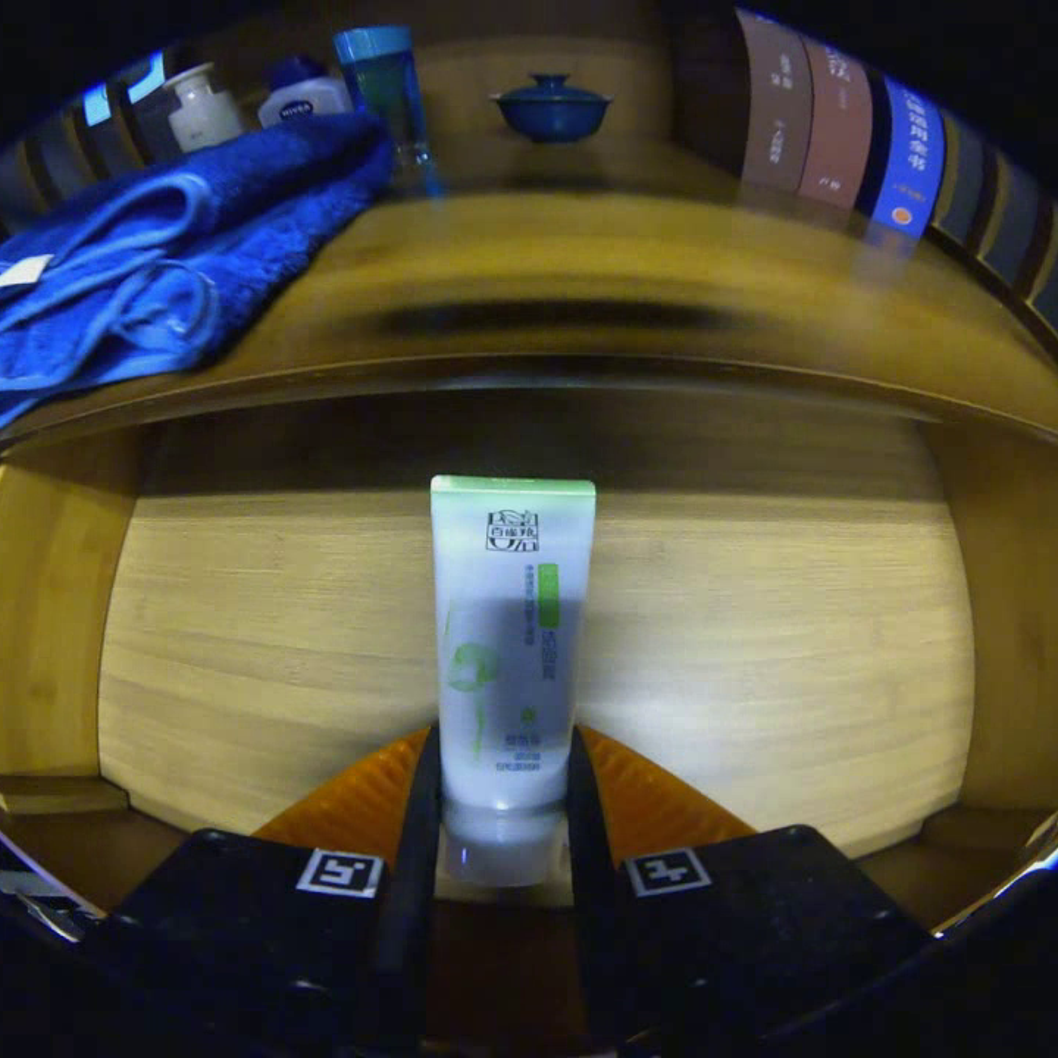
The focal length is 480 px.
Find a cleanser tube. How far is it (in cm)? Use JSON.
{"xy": [513, 523], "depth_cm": 10.8}
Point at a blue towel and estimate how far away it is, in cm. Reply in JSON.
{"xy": [180, 284], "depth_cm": 7.8}
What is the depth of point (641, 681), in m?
0.174
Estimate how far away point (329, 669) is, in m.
0.187
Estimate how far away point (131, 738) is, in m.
0.178
